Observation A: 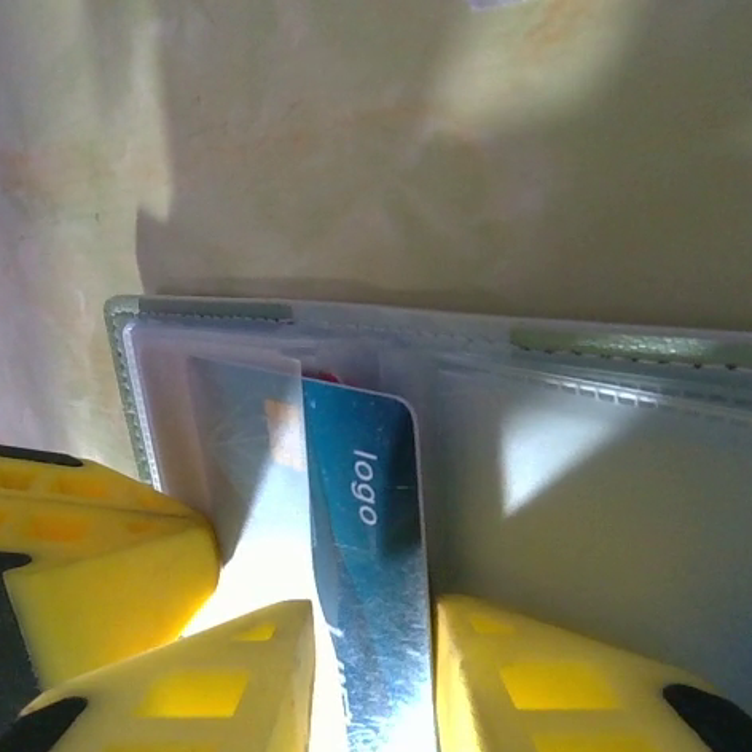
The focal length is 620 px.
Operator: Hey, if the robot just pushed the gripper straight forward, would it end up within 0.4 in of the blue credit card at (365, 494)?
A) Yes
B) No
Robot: B) No
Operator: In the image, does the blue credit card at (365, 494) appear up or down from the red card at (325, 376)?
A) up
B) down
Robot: B) down
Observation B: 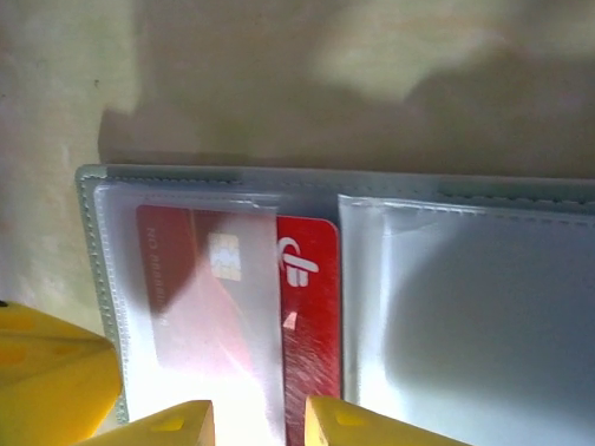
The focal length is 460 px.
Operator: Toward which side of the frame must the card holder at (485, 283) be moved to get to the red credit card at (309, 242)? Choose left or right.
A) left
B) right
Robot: A) left
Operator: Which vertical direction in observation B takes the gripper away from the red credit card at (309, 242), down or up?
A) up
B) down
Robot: B) down
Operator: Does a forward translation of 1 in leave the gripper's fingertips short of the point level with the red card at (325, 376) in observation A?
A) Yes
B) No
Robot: B) No
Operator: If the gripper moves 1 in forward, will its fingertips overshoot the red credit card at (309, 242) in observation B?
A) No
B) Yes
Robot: B) Yes
